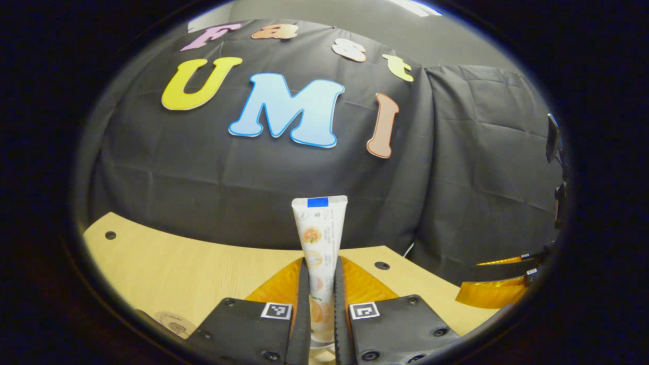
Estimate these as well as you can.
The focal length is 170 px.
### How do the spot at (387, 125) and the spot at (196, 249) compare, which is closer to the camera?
the spot at (196, 249)

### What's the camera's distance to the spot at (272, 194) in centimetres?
59.3 centimetres

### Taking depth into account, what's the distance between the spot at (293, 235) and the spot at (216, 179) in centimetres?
39.6 centimetres

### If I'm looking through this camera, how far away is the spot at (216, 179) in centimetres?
50.8 centimetres

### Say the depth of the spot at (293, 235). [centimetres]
64.2 centimetres

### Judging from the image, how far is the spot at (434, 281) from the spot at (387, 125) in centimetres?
78.3 centimetres

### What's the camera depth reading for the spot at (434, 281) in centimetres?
35.2 centimetres

